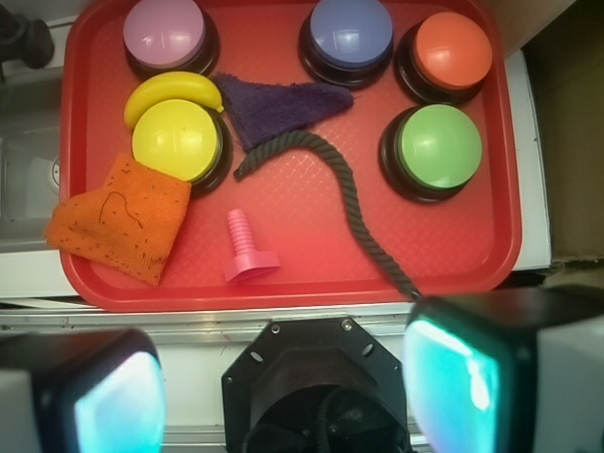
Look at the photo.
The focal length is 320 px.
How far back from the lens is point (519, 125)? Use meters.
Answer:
0.311 m
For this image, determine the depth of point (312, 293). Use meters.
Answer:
0.275 m
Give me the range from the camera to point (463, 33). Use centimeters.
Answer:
27.0 cm
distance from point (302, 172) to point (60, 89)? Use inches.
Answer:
9.7 in
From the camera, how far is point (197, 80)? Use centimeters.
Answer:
26.3 cm
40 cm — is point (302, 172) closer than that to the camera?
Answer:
Yes
